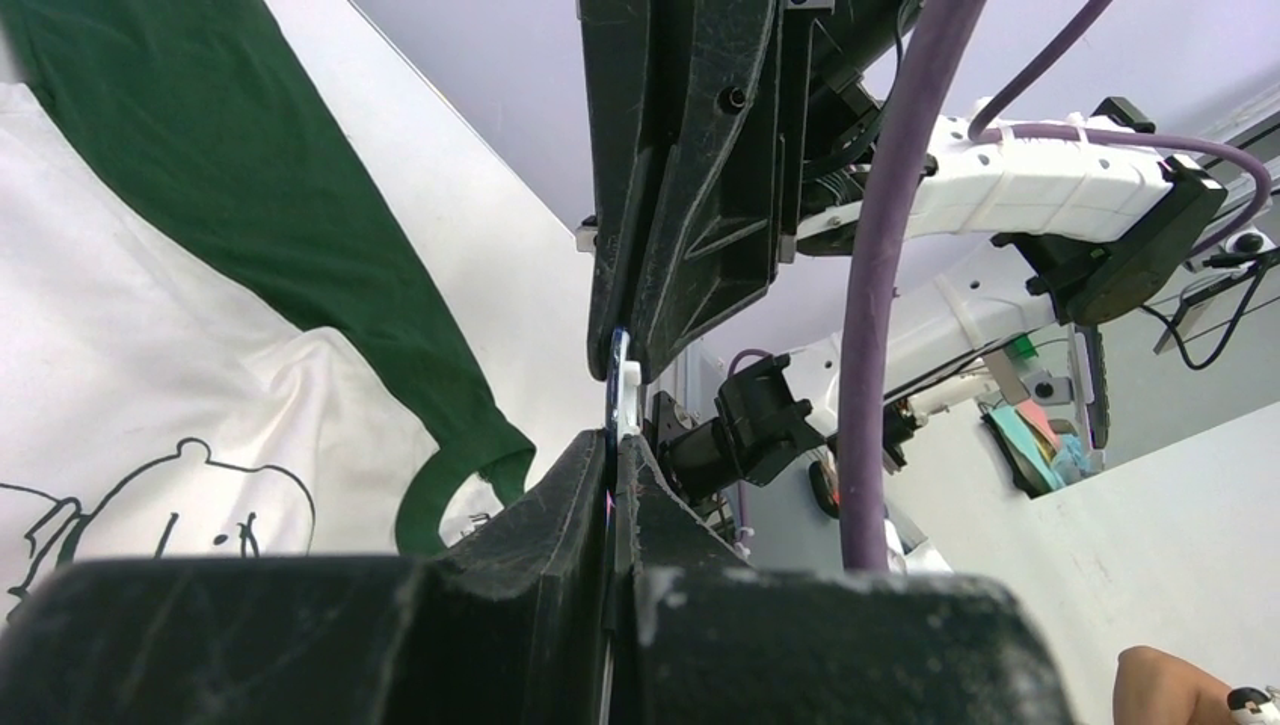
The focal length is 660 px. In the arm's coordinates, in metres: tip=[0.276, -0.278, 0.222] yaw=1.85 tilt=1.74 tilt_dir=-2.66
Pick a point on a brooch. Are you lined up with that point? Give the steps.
Brooch: at (621, 375)
Where the gripper would land if lowered straight down: (186, 723)
Offset right in the picture ≈ -0.007 m (measured parallel to the ground, though from here the point appears right of the landing spot)
Offset up in the picture ≈ 0.012 m
Picture right, in the arm's axes = (cos(yaw), sin(yaw)) = (cos(1.85), sin(1.85)) = (-0.276, 0.961)
Picture up, in the arm's axes = (-sin(yaw), cos(yaw)) = (-0.961, -0.276)
Move = offset right · picture right + offset up · picture up = -0.007 · (-0.276, 0.961) + 0.012 · (-0.961, -0.276) = (-0.010, -0.010) m
Target = tip + move = (0.276, -0.278) + (-0.010, -0.010) = (0.266, -0.288) m
Length of the move = √((-0.010)² + (-0.010)²) = 0.014 m
Lined up (within 0.02 m)? 0.014 < 0.02, so yes
